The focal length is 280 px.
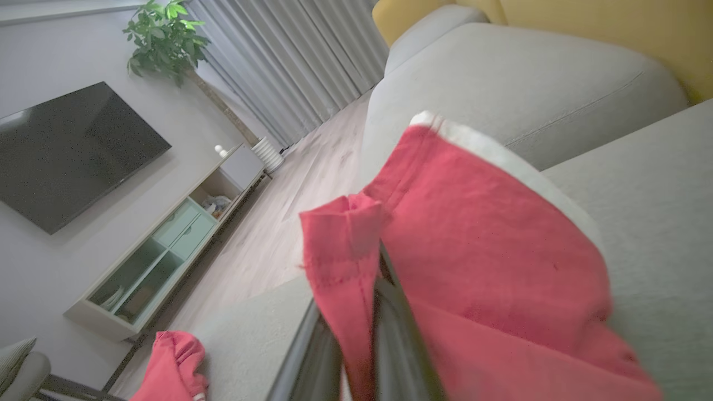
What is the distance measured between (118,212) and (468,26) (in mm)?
2529

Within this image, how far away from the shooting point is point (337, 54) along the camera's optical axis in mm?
3117

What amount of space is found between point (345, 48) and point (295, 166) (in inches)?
59.43

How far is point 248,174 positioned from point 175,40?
1.461 m

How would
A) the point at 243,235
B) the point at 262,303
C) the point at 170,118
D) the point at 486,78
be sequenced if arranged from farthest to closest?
the point at 170,118
the point at 243,235
the point at 486,78
the point at 262,303

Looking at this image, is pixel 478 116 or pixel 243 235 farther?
pixel 243 235

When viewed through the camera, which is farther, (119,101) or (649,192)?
(119,101)

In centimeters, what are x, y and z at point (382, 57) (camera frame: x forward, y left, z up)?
(307.5, -28.3, 186.9)

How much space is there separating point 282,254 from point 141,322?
1009mm

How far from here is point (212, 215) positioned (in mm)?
2446

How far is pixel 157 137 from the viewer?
239.8 cm

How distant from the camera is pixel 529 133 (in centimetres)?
41.1

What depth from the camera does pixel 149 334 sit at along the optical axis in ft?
6.251

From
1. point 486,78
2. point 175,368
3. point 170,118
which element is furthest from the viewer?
point 170,118

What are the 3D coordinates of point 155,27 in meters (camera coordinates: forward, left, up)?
(2.449, 1.876, 1.821)

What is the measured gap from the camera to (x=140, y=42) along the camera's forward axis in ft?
8.289

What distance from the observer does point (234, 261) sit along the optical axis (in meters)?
1.876

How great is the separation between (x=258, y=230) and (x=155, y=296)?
2.624ft

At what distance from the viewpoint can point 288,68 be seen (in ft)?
10.774

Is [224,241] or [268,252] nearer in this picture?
[268,252]

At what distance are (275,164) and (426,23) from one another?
2.158m

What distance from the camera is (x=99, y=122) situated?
6.712ft

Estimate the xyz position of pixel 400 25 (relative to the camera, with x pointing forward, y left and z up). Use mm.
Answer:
(2200, -353, 1605)
